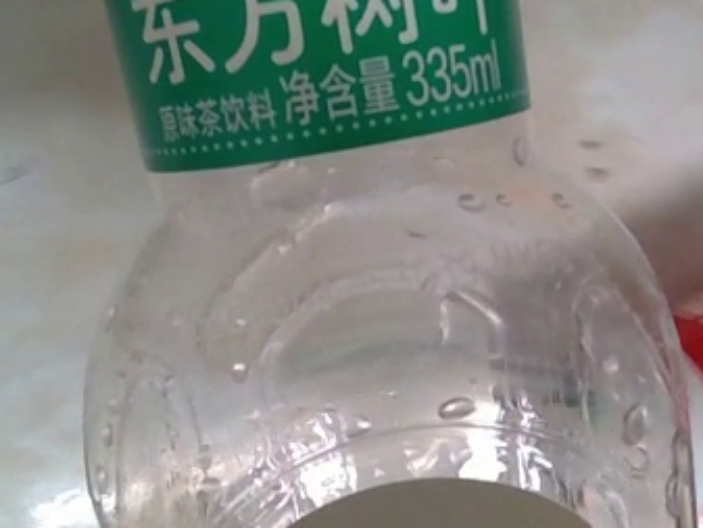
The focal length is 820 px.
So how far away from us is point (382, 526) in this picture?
2.6 inches
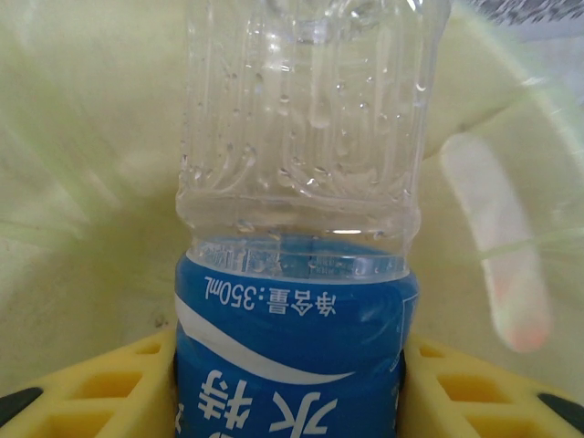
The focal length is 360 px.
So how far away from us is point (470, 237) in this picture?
6.1 inches
